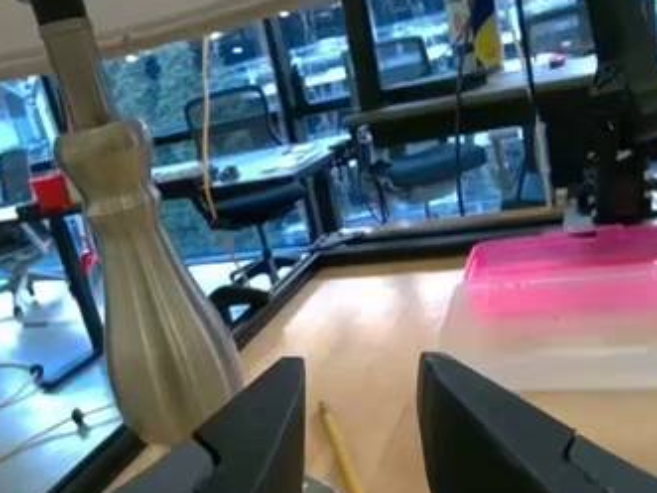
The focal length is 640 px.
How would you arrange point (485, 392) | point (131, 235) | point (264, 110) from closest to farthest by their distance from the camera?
point (485, 392), point (131, 235), point (264, 110)

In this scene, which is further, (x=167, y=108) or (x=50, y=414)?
(x=167, y=108)

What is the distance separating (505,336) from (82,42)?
14.31 inches

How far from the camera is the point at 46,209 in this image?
2.435m

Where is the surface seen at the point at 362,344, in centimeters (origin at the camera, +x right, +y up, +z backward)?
(3.1, -9.2, -59.6)

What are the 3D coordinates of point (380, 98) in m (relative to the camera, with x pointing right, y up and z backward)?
(0.088, 0.257, -1.139)

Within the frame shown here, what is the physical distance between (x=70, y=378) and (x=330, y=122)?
5.792 ft

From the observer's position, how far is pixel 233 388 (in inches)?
11.39

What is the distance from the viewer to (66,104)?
25.9cm

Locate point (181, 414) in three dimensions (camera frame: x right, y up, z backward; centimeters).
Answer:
(-6.5, -7.4, -27.8)

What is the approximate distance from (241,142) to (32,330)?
1.598 m

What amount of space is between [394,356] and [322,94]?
285.7 cm

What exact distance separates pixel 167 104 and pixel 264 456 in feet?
12.001

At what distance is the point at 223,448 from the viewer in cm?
7.0

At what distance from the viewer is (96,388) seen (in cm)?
262.7

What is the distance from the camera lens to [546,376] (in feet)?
1.478

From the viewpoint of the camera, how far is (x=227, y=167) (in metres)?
2.173

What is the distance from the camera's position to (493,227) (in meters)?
0.790

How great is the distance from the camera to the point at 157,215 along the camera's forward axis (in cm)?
27.1

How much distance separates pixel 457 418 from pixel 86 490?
16.71 inches

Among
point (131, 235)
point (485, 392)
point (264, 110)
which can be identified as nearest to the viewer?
point (485, 392)

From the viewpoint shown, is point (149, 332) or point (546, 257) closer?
point (149, 332)
